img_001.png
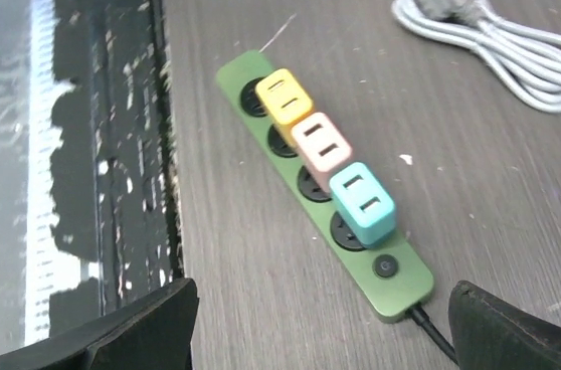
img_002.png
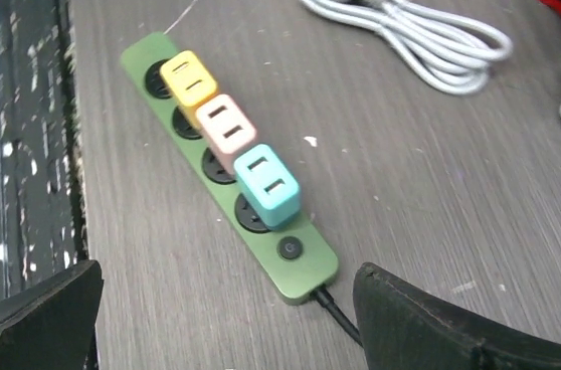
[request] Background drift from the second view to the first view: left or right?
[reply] right
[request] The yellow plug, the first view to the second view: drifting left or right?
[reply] left
